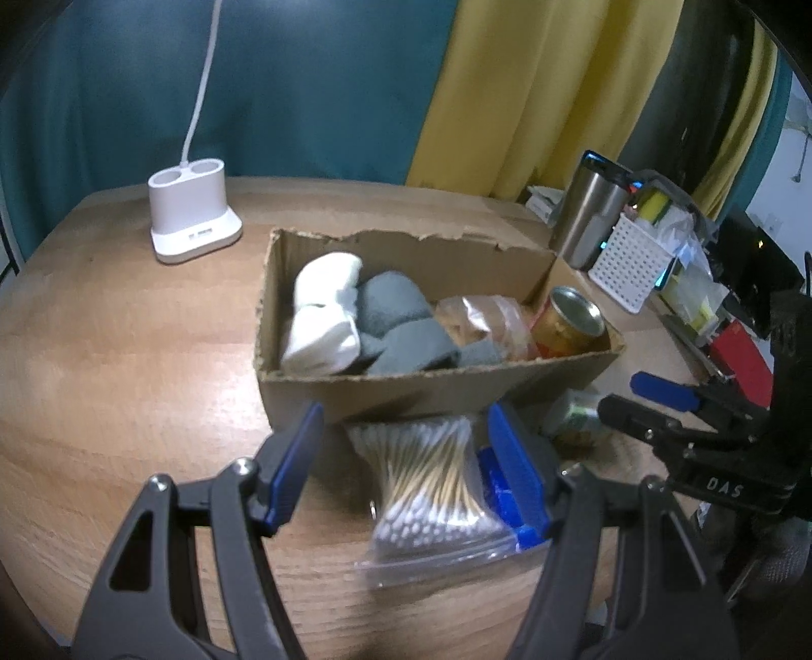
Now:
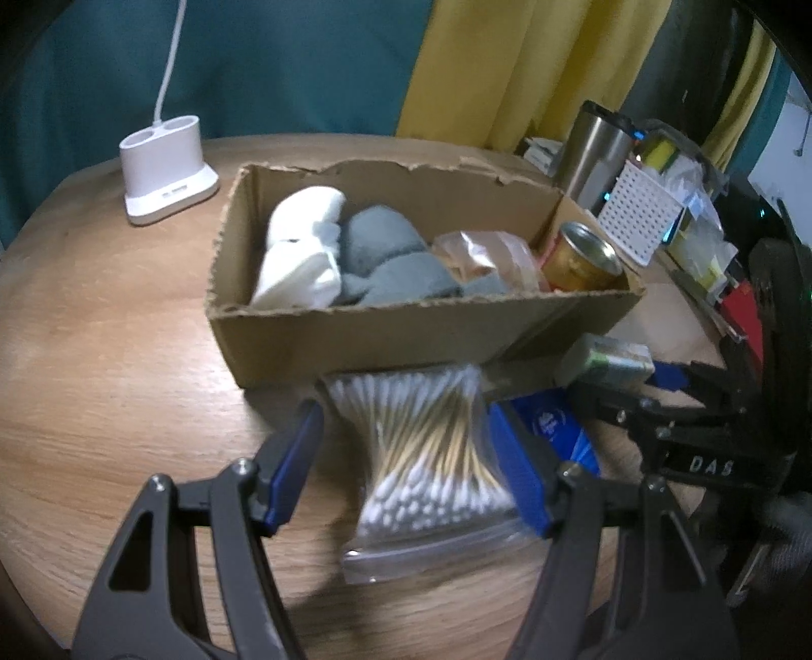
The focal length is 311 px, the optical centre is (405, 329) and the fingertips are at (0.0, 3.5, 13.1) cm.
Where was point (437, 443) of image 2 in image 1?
[435, 478]
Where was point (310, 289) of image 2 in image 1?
[335, 351]
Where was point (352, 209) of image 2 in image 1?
[368, 274]
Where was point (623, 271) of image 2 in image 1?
[605, 330]
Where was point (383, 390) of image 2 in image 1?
[393, 436]
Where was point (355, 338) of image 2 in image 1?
[373, 396]
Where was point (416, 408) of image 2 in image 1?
[420, 451]
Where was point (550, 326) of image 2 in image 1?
[535, 384]
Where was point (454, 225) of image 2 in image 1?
[456, 288]
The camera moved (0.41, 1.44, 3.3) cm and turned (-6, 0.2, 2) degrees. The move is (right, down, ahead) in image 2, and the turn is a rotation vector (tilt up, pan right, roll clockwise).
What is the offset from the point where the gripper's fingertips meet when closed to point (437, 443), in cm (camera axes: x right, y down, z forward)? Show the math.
Same point in image 1: (435, 478)
Lens distortion: small
Corrected for the turn = (435, 478) rotated by (6, -0.2, -2) degrees = (437, 439)
Disparity in y = 439 − 443 = -4 px, too small to triangulate
Depth by eye ≈ 12.1 cm
Right of the camera ≈ 1.3 cm
Down from the camera ≈ 4.7 cm
Offset = (right, down, depth) − fingertips = (1.3, 4.7, 12.1) − (0.0, 3.5, 13.1) = (1.3, 1.2, -1.0) cm
Would the fingertips close on that exact spot? yes
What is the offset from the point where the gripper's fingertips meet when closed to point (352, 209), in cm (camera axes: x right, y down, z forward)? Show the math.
Same point in image 1: (368, 274)
Lens distortion: too large to triangulate
Depth by eye ≈ 19.7 cm
Right of the camera ≈ -3.5 cm
Down from the camera ≈ -8.1 cm
Offset = (right, down, depth) − fingertips = (-3.5, -8.1, 19.7) − (0.0, 3.5, 13.1) = (-3.5, -11.6, 6.6) cm
Would the fingertips close on that exact spot? no
